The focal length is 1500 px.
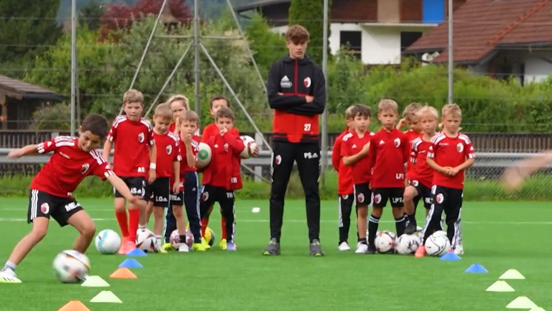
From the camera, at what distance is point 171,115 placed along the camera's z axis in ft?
51.9

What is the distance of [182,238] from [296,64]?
2.57 m

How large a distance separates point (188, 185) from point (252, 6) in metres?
37.1

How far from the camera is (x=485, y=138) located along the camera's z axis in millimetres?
28994

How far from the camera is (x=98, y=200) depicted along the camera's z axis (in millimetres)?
26258

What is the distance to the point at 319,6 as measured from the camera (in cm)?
3174

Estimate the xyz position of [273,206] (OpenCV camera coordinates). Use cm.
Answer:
(-2, 49, 1453)

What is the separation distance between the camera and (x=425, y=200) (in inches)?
613

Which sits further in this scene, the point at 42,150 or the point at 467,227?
the point at 467,227

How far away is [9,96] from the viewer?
97.1 feet

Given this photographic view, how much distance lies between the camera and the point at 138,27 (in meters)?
34.7

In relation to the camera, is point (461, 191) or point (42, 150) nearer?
point (42, 150)

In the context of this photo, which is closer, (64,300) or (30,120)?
(64,300)

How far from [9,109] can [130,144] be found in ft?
48.6

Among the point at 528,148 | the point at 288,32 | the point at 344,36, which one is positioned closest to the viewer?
the point at 288,32

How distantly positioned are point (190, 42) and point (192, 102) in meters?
1.14

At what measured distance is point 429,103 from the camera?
1141 inches

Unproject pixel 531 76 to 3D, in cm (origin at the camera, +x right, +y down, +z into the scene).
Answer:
(547, -169, 3200)

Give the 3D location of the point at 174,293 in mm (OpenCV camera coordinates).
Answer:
(-719, 977, 10690)

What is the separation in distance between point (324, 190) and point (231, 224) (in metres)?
11.7

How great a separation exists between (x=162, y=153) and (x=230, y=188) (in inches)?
32.1

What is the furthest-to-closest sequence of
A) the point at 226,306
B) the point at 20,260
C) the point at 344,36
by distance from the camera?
1. the point at 344,36
2. the point at 20,260
3. the point at 226,306

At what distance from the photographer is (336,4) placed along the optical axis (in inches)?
1785
